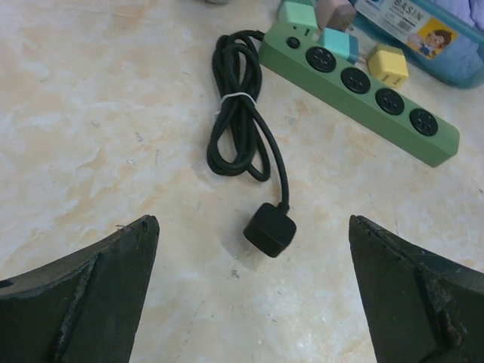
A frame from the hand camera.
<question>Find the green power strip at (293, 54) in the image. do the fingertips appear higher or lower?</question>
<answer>In the image, the fingertips appear lower than the green power strip at (293, 54).</answer>
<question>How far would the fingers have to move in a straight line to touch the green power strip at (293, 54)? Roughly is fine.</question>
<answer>Looks like 26 cm.</answer>
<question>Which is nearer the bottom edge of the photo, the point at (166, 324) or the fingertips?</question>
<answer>The point at (166, 324) is closer to the bottom edge than the fingertips.</answer>
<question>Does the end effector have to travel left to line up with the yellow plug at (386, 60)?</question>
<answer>No</answer>
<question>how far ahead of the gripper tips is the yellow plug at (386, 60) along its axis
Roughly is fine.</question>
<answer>29 cm or so.</answer>
